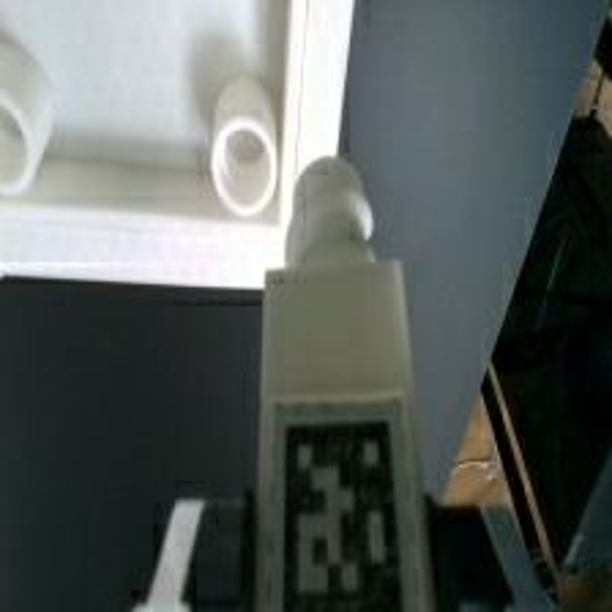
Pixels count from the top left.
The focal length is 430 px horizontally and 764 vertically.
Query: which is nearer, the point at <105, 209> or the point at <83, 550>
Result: point at <105, 209>
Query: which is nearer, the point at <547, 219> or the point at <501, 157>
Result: point at <501, 157>
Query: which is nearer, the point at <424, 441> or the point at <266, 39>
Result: point at <266, 39>
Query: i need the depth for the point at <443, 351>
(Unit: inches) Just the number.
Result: 13.0
